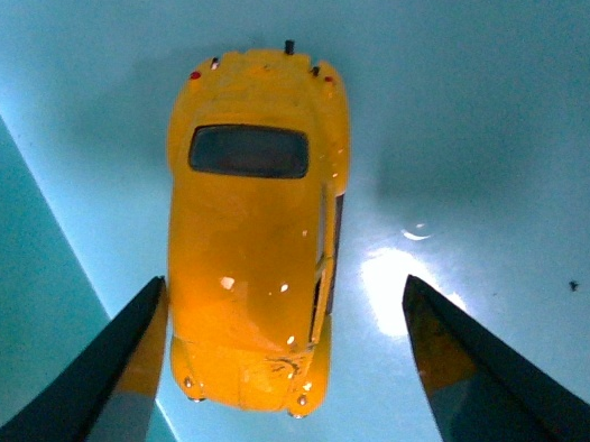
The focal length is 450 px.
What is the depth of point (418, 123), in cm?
12.1
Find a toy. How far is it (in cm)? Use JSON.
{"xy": [255, 248], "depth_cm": 9.1}
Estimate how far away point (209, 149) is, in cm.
9.6
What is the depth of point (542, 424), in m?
0.06
